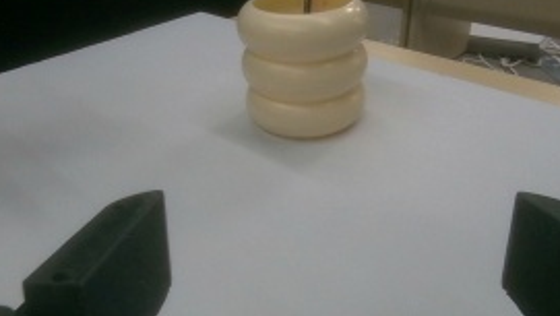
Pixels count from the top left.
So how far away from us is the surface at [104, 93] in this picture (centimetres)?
47.2 centimetres
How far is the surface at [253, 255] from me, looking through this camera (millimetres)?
269 millimetres
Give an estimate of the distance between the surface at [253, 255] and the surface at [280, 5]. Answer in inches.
8.9 inches
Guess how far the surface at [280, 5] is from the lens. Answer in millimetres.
390 millimetres
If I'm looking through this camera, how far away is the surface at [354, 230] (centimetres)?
28.3 centimetres
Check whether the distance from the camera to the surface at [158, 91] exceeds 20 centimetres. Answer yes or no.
yes
